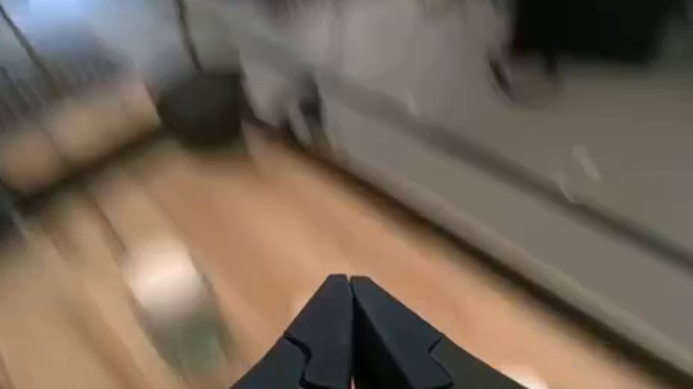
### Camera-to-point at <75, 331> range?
43.2 cm

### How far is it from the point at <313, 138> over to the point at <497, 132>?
150.2 cm

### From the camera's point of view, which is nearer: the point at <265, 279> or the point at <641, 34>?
the point at <265, 279>

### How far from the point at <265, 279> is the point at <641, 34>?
167.1 cm

